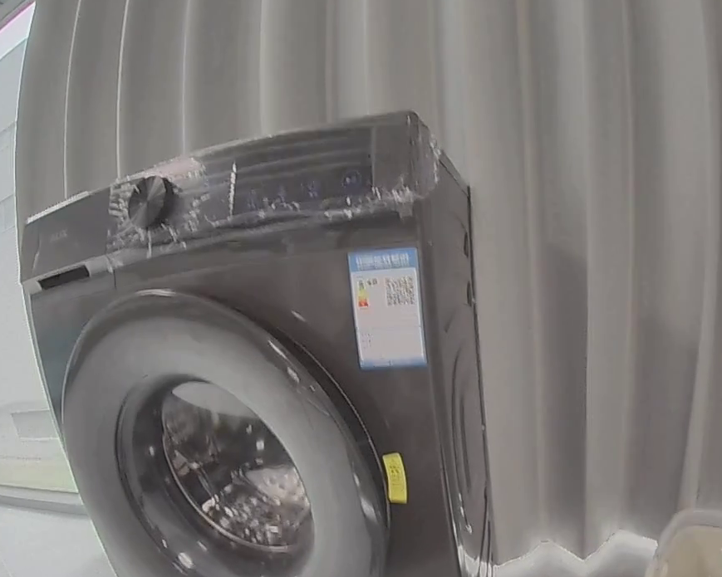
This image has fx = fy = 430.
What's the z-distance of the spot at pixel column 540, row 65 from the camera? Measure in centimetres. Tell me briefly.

The range from the camera to the spot at pixel column 540, row 65 is 79.4 cm.

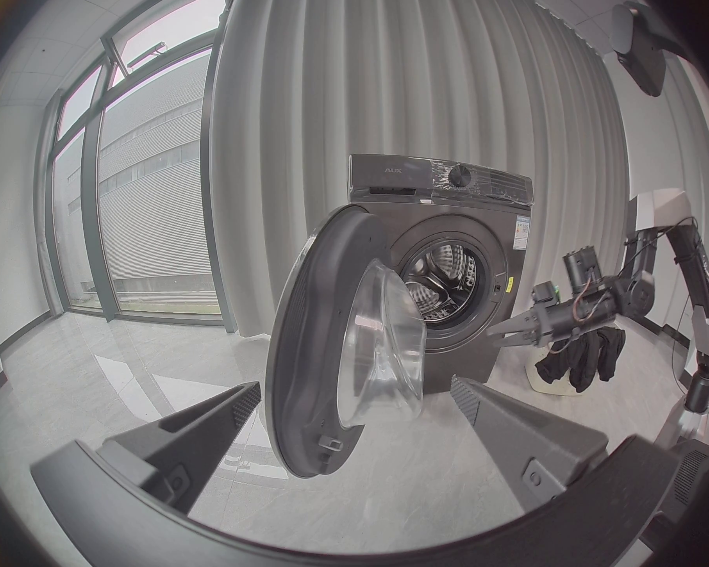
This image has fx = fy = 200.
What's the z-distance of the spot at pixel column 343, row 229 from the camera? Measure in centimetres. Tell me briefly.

The range from the camera to the spot at pixel column 343, row 229 is 21.0 cm.

